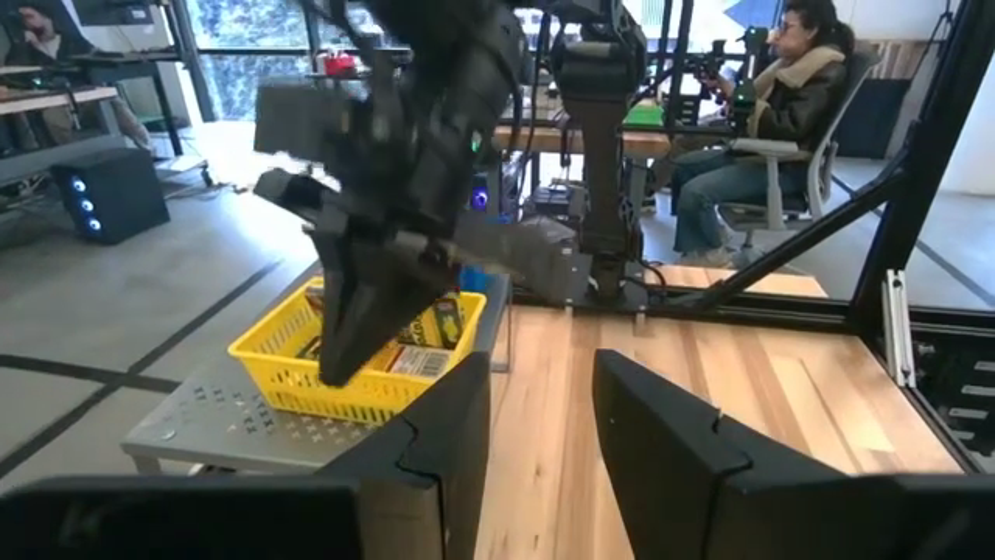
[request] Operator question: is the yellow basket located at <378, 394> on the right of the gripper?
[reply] No
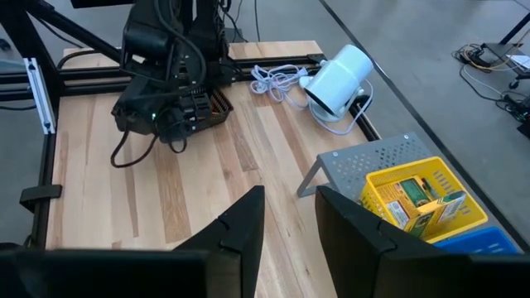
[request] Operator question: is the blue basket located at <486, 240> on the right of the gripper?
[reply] Yes
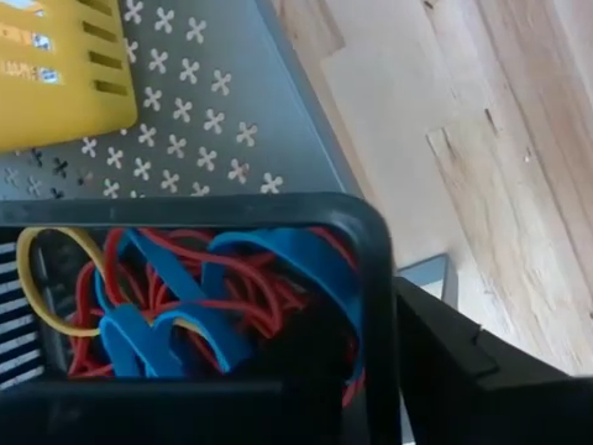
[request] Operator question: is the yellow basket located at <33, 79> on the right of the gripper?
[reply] No
